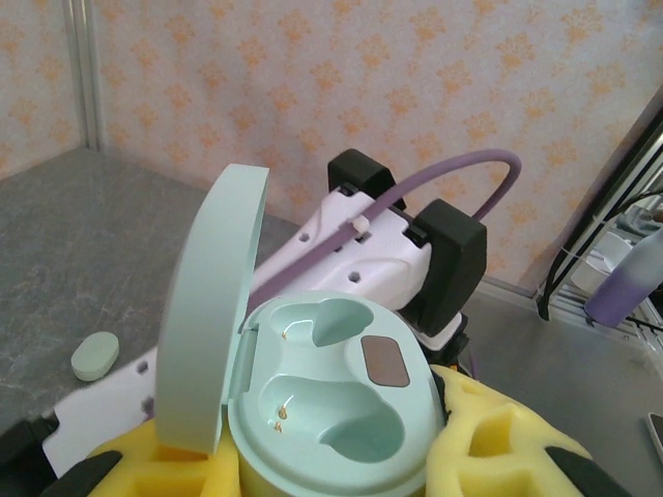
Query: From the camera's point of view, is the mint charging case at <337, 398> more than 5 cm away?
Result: Yes.
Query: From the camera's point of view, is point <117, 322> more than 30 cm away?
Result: Yes.
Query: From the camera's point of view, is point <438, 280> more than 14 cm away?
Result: Yes.
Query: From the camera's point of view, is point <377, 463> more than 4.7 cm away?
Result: Yes.
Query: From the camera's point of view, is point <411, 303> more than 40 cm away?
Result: No.
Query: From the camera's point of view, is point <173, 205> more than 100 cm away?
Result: No.
